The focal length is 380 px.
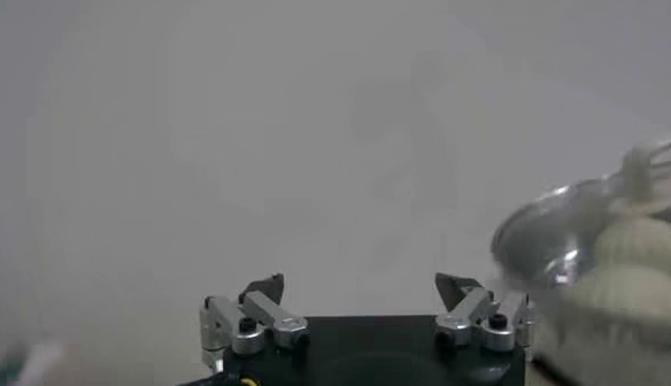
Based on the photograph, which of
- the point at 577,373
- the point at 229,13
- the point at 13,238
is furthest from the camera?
the point at 13,238

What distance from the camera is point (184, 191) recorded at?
55.1 centimetres

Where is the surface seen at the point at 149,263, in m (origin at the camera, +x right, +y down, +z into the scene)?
(-0.277, 0.105, 0.567)

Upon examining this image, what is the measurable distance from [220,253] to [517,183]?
45.5 centimetres

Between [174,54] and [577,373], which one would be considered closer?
[577,373]

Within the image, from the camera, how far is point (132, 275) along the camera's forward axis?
569mm

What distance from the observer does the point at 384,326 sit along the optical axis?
0.165 m

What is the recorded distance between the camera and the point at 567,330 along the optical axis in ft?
0.741

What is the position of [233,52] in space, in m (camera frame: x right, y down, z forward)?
(-0.141, -0.196, 0.525)

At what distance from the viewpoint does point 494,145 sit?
0.545 metres

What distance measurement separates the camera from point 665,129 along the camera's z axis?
1.788 feet

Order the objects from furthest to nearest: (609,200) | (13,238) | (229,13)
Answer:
(13,238), (229,13), (609,200)

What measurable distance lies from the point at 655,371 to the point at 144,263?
1.927ft

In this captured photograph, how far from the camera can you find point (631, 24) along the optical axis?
522 mm

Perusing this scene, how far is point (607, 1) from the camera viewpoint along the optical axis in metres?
0.518

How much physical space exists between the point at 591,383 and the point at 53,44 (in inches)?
27.53

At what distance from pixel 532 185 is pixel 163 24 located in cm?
57.6

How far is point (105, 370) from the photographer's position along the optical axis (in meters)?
0.592

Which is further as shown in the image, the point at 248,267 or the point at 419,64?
the point at 248,267

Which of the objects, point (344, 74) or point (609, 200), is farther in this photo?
point (344, 74)

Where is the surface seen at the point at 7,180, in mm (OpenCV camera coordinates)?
(-473, -17, 546)

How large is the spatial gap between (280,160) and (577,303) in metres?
0.408

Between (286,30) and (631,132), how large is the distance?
524 millimetres
